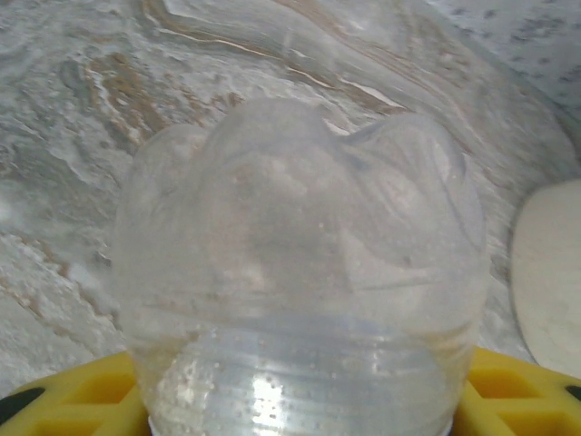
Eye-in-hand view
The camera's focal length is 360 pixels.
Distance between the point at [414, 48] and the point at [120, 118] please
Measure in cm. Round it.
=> 27 cm.
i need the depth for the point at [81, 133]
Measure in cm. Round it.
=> 18 cm.
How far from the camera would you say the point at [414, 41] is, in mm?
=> 327 mm.
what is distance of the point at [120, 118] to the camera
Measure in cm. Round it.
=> 19 cm.
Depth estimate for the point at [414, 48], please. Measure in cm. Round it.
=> 33 cm.
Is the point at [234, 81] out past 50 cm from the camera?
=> No.
